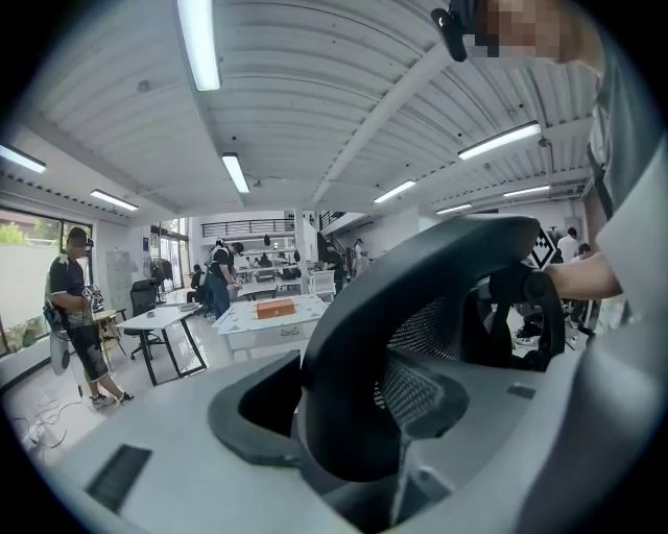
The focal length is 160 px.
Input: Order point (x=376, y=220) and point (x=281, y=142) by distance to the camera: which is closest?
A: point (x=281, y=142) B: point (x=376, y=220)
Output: A
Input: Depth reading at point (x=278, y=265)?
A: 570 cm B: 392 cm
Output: B
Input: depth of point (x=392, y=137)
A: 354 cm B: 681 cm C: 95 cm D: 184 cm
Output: D
